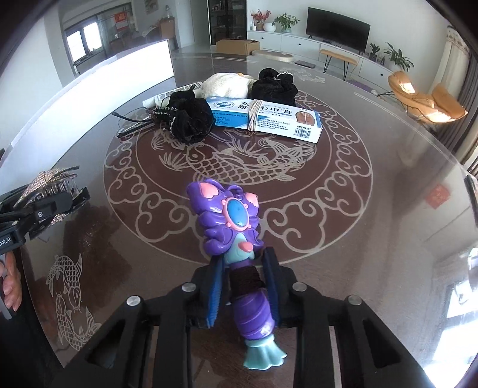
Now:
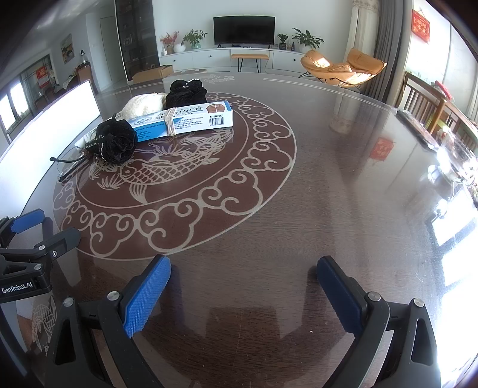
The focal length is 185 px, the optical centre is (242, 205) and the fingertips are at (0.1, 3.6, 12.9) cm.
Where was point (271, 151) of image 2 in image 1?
[347, 188]
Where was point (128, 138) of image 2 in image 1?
[205, 123]
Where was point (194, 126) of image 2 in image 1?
[278, 130]
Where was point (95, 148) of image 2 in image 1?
[165, 117]
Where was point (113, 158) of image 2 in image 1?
[183, 137]
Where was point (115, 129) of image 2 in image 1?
[192, 107]
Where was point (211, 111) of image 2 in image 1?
[300, 120]
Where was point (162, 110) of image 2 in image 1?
[247, 98]
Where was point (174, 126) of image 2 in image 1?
[257, 123]
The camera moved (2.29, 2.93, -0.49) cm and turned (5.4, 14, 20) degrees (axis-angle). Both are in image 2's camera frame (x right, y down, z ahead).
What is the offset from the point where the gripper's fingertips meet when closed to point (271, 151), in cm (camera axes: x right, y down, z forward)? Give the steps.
Match in image 1: (347, 188)
Lens distortion: too large to triangulate
Estimated depth ≈ 18.8 cm
Right of the camera ≈ 3.1 cm
Down from the camera ≈ -5.8 cm
Offset = (right, down, depth) − fingertips = (3.1, -5.8, 18.8) − (0.1, 3.6, 12.9) = (3.0, -9.4, 5.9) cm
Is that point where the fingertips would close? no
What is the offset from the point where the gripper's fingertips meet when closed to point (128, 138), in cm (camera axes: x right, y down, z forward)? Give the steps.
Match in image 1: (205, 123)
Lens distortion: too large to triangulate
Estimated depth ≈ 15.4 cm
Right of the camera ≈ -11.6 cm
Down from the camera ≈ -6.9 cm
Offset = (right, down, depth) − fingertips = (-11.6, -6.9, 15.4) − (0.1, 3.6, 12.9) = (-11.7, -10.5, 2.5) cm
Is that point where the fingertips would close? no
